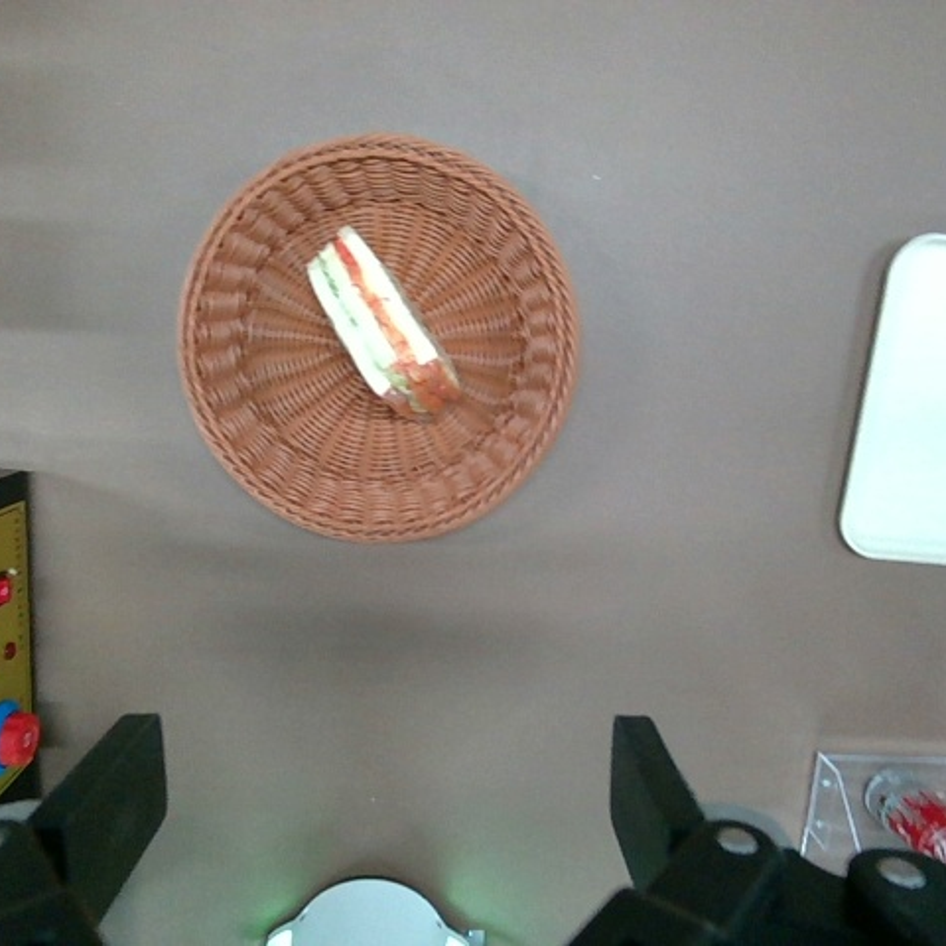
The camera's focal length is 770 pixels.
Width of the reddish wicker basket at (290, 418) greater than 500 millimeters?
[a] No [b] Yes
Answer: [a]
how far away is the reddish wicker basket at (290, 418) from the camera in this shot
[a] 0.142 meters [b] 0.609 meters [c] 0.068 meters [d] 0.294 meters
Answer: [b]
